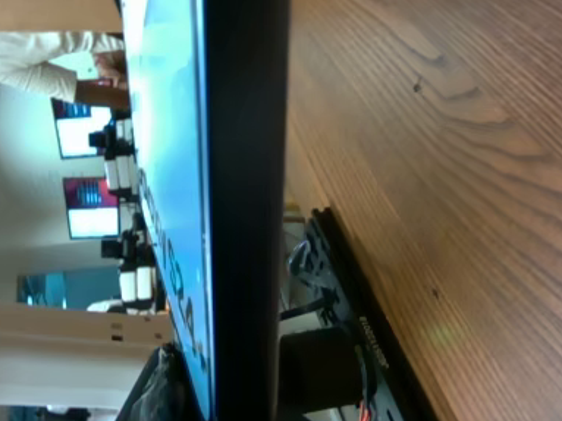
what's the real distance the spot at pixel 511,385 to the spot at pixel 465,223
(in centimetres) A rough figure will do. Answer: Roughly 10 centimetres.
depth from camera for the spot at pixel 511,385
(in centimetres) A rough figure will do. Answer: 30 centimetres, roughly.
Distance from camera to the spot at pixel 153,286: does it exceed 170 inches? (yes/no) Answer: No
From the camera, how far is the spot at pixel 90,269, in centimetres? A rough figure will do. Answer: The depth is 410 centimetres.
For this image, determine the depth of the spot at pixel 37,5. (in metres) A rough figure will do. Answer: Approximately 0.65 metres.
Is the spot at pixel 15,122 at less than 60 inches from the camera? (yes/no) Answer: No
